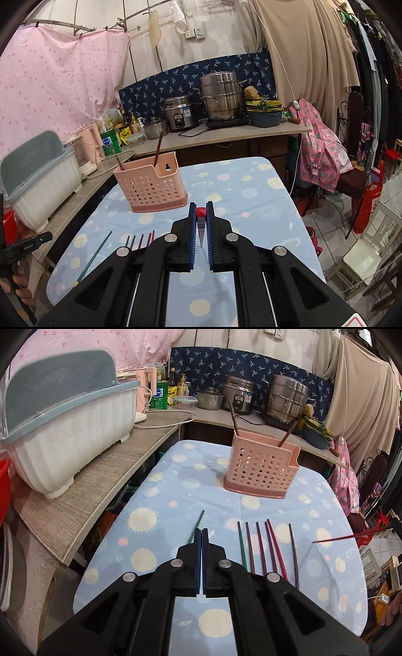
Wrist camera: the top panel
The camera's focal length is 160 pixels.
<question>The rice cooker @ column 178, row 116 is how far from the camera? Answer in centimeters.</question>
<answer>The rice cooker @ column 178, row 116 sits about 106.0 cm away.</answer>
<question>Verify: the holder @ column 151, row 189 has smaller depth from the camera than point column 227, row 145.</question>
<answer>Yep</answer>
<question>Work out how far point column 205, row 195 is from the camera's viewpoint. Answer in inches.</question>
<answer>About 18.1 in.</answer>
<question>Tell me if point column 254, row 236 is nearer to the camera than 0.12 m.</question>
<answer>Nope</answer>
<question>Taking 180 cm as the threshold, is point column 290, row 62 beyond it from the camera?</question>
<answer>Nope</answer>
